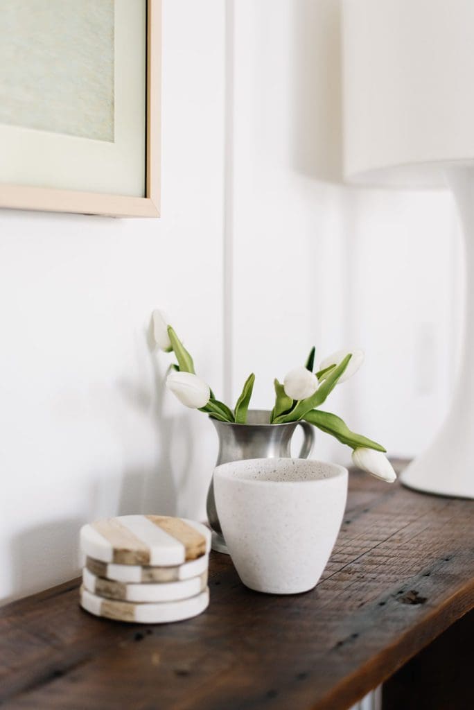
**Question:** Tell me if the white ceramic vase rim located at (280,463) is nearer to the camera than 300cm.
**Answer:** Yep

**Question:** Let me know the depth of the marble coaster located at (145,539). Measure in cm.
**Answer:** 94.2cm

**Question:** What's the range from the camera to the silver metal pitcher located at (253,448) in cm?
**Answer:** 107.5cm

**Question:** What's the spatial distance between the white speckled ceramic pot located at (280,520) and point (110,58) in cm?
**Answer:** 40.0cm

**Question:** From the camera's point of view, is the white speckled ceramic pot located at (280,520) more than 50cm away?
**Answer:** Yep

